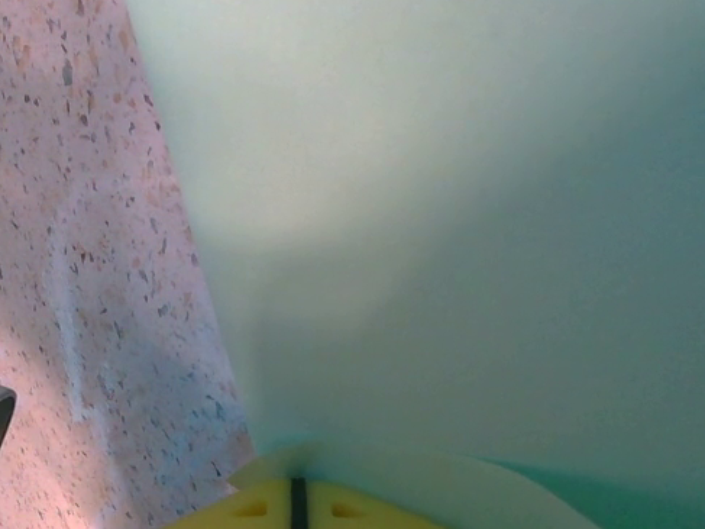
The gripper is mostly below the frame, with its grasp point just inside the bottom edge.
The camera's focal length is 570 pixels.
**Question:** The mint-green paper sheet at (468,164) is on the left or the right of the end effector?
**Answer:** right

